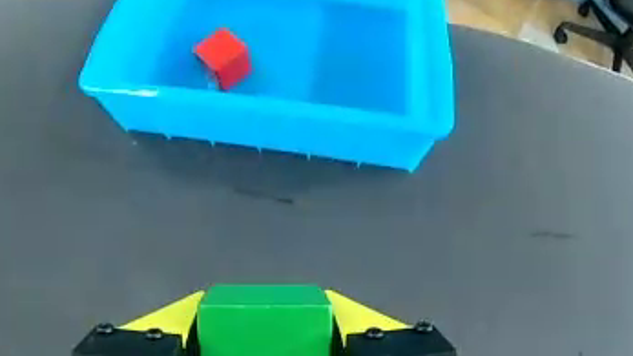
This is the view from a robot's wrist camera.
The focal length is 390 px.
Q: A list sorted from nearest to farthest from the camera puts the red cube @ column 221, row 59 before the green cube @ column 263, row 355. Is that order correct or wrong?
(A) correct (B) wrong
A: B
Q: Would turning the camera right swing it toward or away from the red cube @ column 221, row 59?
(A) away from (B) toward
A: A
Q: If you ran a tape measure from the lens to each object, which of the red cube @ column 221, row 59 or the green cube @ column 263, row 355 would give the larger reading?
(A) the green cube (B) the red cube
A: B
